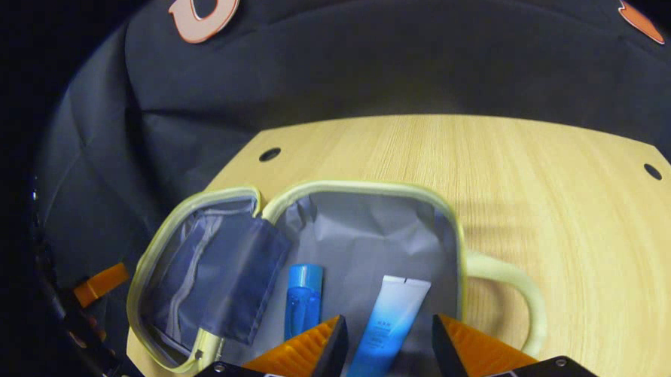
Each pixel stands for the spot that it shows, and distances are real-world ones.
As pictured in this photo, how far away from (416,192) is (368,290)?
4.77 inches

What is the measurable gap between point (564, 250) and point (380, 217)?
8.94 inches

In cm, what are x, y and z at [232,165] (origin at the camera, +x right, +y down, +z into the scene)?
(-24.7, -6.6, 53.6)

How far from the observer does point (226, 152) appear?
0.69m

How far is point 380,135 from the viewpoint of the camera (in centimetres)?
43.9

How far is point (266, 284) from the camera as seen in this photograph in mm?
232

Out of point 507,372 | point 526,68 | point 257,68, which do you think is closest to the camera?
point 507,372

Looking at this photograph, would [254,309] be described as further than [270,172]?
No

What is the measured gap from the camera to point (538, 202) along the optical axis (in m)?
0.23

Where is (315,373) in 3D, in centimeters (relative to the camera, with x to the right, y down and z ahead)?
(-1.4, 8.8, 7.4)

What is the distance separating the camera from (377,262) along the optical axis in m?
0.24

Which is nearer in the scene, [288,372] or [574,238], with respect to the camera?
[288,372]

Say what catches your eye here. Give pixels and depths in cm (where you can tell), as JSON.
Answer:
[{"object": "white-and-blue tube", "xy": [386, 330], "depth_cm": 16.2}, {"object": "suitcase", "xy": [454, 240], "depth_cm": 17.7}, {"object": "bare counter", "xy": [563, 187], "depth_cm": 23.1}, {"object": "blue bottle", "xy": [303, 300], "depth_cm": 21.3}, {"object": "dark mesh divider", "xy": [232, 278]}]

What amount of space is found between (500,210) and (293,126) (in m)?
0.50

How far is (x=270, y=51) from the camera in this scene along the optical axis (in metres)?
0.40

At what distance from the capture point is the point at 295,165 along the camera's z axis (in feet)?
1.45

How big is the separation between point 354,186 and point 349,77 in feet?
0.96

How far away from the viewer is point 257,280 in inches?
8.82
